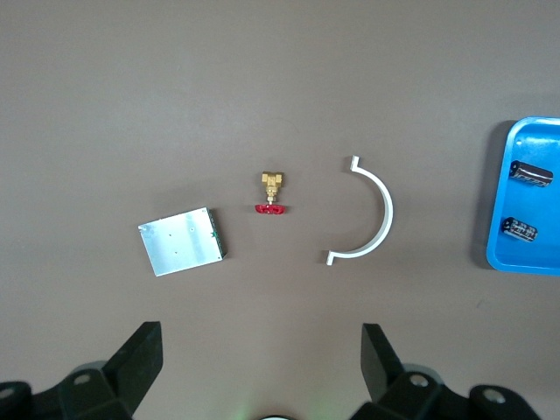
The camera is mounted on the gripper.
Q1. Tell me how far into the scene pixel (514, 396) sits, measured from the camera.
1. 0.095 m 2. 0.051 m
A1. 1.

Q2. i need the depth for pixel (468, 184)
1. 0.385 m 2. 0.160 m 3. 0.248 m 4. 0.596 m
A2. 4.

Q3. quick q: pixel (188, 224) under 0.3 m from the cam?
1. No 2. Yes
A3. 1.

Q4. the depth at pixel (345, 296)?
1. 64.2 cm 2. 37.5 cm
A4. 1.

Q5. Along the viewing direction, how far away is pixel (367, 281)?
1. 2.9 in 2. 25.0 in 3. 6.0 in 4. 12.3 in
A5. 2.

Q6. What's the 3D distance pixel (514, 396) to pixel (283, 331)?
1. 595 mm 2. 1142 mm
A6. 1.

